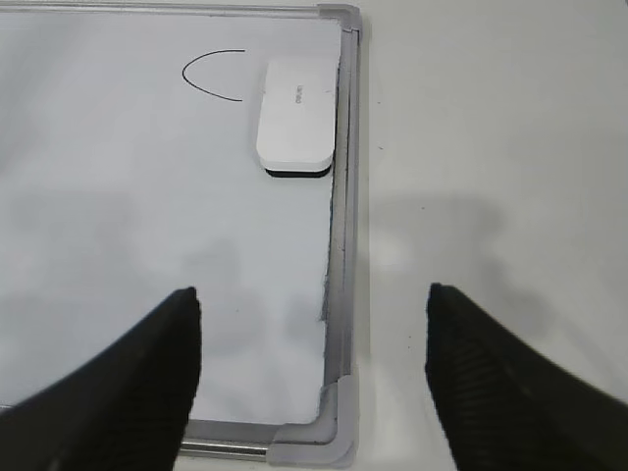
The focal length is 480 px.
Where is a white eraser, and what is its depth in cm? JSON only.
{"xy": [297, 117], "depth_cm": 39.6}
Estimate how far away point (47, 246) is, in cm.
36.5
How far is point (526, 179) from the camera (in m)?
0.406
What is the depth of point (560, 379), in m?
0.079
